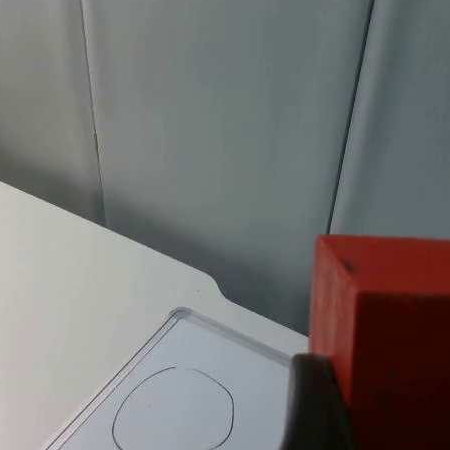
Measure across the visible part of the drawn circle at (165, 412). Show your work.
True size ≈ 13.0 cm
Endpoints: (117, 412), (233, 412)
Size in the image = 233 - 117 = 116 px
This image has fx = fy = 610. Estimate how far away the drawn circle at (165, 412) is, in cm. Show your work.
Distance = focal length × true size / size in the image = 610 × 13.0 / 116 = 68.4 cm
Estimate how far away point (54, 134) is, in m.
0.986
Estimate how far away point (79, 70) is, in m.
0.871
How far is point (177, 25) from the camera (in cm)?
73.6
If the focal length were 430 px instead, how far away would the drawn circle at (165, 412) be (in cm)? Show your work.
Distance = focal length × true size / size in the image = 430 × 13.0 / 116 = 48.2 cm
